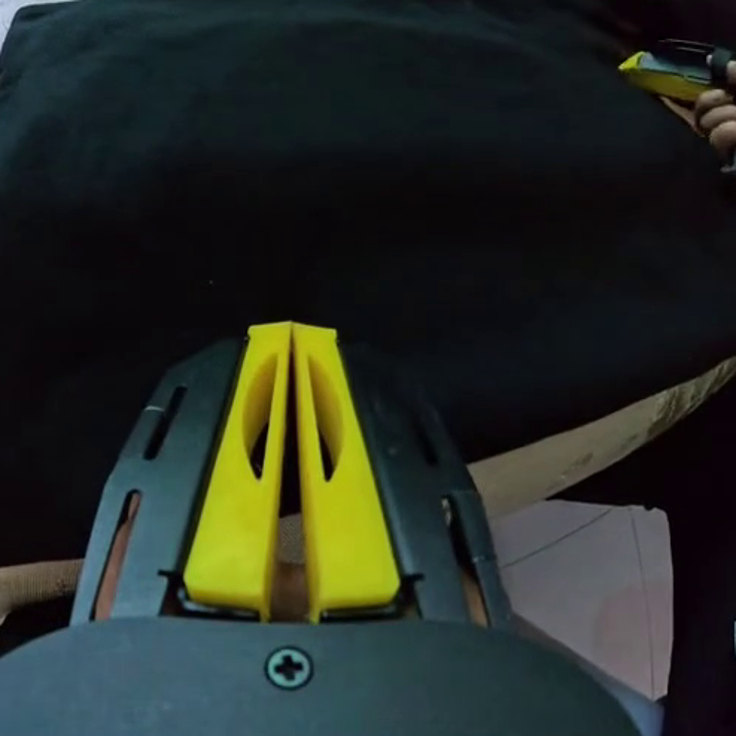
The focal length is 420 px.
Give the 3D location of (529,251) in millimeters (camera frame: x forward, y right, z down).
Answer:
(210, 86, -59)

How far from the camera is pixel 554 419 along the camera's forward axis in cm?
19.1

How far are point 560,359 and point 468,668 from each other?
0.172m

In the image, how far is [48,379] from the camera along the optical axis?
0.132m

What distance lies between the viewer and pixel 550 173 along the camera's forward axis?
0.750 ft

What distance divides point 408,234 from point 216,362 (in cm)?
12.5

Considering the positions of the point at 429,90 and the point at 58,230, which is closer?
the point at 58,230

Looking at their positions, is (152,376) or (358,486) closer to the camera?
(358,486)

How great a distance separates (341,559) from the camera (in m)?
0.069

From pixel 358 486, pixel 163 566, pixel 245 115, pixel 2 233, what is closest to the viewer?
pixel 163 566

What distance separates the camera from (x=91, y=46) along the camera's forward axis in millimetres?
175

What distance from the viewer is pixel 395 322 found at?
180 millimetres

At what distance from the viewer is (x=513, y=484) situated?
23.0cm

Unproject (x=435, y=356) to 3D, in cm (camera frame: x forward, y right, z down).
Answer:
(18.0, 2.9, -0.5)

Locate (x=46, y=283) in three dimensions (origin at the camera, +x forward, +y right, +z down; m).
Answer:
(0.137, -0.130, -0.034)

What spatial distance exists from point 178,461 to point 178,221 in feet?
0.411

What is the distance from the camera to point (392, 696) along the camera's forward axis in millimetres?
46

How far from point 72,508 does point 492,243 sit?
22.2cm

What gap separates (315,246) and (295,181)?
0.117ft

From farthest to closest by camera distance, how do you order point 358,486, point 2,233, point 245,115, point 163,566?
point 245,115 → point 2,233 → point 358,486 → point 163,566

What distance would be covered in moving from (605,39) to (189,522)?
540 mm

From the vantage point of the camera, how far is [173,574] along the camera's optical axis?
6.0 cm

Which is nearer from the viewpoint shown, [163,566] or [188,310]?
[163,566]
